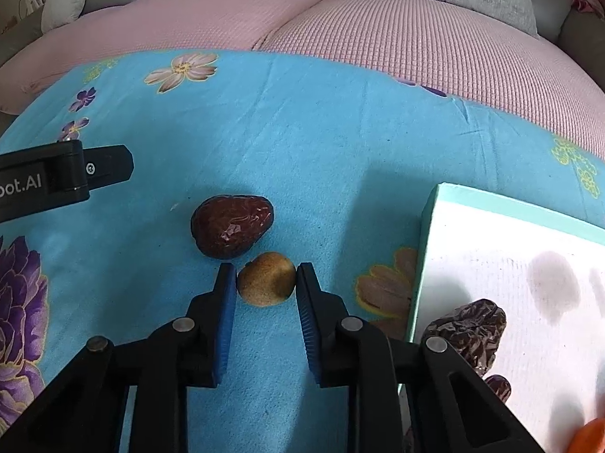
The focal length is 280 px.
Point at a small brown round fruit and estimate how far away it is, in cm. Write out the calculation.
Location: (265, 282)
Edges: (242, 297), (292, 264)
Apparent size = √((292 − 242)² + (297 − 264)²) = 60 px
True size ≈ 2.6 cm
Distance from the camera = focal length × true size ÷ apparent size = 280 × 2.6 ÷ 60 = 12.1 cm
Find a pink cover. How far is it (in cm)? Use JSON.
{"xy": [227, 15], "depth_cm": 41.2}
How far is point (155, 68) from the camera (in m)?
0.293
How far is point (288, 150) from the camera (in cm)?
18.8
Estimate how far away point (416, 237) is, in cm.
14.1
